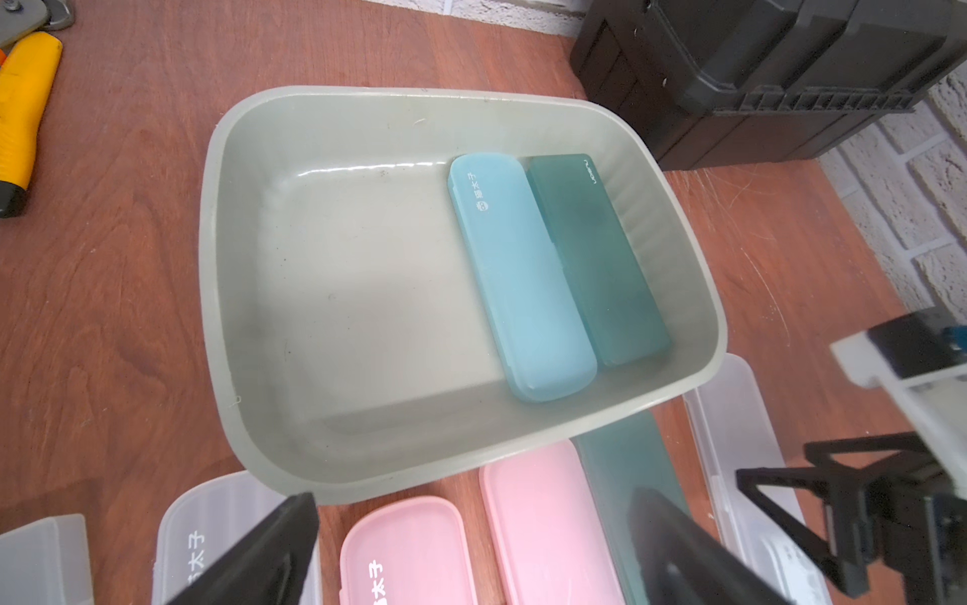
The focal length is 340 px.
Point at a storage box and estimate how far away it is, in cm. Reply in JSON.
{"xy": [367, 402], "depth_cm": 23.2}
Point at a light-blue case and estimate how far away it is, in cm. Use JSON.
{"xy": [545, 349], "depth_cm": 26.4}
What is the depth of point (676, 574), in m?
0.076
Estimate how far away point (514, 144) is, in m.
0.318
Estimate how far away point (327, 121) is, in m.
0.252
